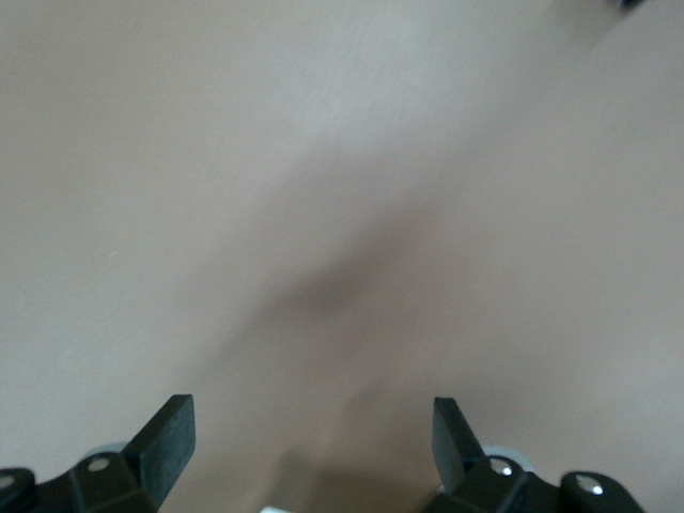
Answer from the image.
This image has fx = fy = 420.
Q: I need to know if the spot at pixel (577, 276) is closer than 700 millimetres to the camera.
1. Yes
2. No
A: 1.
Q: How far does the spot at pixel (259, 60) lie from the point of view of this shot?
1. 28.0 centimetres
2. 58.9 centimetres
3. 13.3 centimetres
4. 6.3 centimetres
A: 1.
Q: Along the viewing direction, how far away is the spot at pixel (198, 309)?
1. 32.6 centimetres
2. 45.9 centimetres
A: 1.
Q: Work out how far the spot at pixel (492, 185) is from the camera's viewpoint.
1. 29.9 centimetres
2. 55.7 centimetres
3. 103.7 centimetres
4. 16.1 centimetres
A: 1.
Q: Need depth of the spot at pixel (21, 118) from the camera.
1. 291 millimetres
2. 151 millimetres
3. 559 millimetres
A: 1.
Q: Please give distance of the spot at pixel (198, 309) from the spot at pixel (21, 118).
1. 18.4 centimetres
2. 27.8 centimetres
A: 1.
